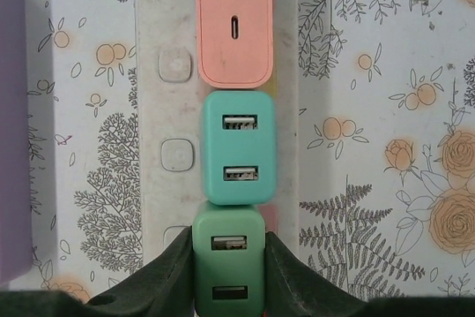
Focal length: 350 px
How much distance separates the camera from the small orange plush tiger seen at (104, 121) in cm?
No small orange plush tiger in view, so I can't say.

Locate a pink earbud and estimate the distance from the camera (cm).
I can't answer that: there isn't a pink earbud in the photo.

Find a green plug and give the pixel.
(227, 239)

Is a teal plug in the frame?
yes

